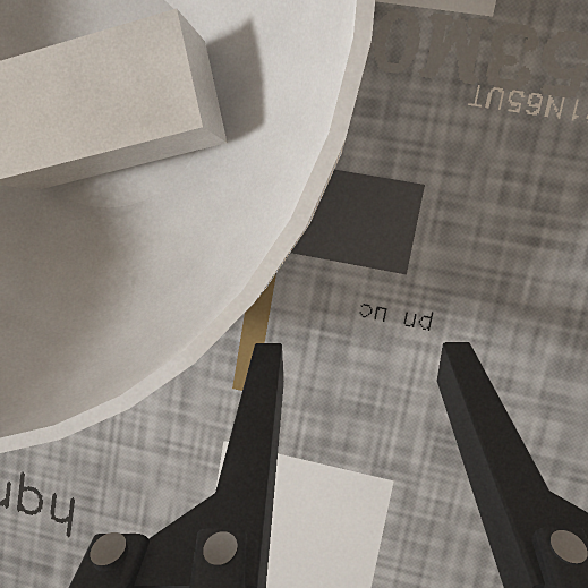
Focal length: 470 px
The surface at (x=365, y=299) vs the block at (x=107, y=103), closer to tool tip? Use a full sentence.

Between the surface at (x=365, y=299) and the block at (x=107, y=103), my fingertips are closest to the surface at (x=365, y=299).

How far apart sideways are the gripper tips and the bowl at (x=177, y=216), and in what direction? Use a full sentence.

Laterally, the bowl at (x=177, y=216) lies away from the gripper tips by 0.057 m to the left.

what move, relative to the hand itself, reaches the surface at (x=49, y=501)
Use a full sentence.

Relative to the jaws and in their own frame, the surface at (x=49, y=501) is 0.114 m to the left, 0.092 m down and 0.028 m forward.

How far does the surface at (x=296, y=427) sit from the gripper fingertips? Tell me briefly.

The surface at (x=296, y=427) lies roughly 0.067 m from the fingertips.

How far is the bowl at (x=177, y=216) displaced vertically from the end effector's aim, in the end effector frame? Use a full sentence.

Seen from the wrist camera, the bowl at (x=177, y=216) sits off the gripper axis vertically, at 0.012 m up.

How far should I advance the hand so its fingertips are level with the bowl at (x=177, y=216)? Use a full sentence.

Projected onto the approach axis, the distance from the fingertips to the bowl at (x=177, y=216) comes to 0.061 m.

